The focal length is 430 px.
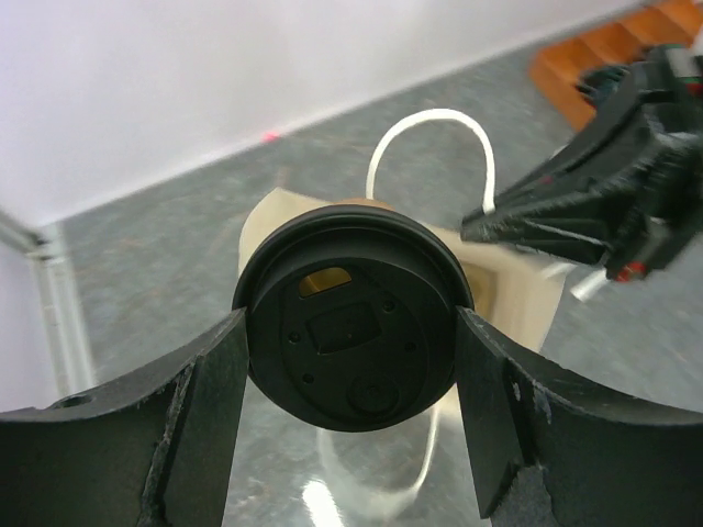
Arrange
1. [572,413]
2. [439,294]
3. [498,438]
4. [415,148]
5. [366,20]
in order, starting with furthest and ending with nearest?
[415,148], [366,20], [439,294], [498,438], [572,413]

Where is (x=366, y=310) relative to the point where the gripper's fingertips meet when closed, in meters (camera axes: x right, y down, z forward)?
(0.005, -0.003, -0.003)

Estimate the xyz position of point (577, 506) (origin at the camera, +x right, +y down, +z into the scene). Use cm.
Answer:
(3.5, 3.9, 6.8)

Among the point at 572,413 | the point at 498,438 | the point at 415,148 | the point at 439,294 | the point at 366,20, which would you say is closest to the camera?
the point at 572,413

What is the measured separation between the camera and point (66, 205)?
0.649 metres

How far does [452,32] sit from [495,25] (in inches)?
3.59

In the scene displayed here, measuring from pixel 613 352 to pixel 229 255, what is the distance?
537 millimetres

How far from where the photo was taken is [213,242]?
63.0 centimetres

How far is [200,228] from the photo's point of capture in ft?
2.096

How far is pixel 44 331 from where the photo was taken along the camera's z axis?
60.4 cm

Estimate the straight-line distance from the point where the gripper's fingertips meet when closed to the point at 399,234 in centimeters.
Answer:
3.3

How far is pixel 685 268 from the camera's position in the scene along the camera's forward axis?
1.966 ft

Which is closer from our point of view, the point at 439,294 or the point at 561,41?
the point at 439,294

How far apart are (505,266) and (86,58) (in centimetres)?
52.6

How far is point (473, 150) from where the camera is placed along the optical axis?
0.688 metres

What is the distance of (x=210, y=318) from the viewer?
1.911 ft

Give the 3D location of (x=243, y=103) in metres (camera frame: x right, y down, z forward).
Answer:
(-0.171, -0.241, 0.641)

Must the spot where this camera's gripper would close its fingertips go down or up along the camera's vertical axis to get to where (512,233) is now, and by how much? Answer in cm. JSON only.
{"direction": "up", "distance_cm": 3.6}

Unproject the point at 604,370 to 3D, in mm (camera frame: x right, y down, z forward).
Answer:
(315, 135, 544)

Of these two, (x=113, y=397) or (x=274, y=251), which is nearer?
(x=113, y=397)

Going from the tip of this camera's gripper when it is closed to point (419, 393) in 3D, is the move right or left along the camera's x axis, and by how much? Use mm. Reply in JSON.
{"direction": "right", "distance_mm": 24}

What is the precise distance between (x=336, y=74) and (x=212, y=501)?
0.668 metres

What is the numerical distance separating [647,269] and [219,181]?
0.598m

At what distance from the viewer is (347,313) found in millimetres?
147

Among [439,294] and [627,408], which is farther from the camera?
[439,294]

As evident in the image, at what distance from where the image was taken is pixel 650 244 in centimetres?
20.5

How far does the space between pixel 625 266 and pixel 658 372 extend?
0.421 metres
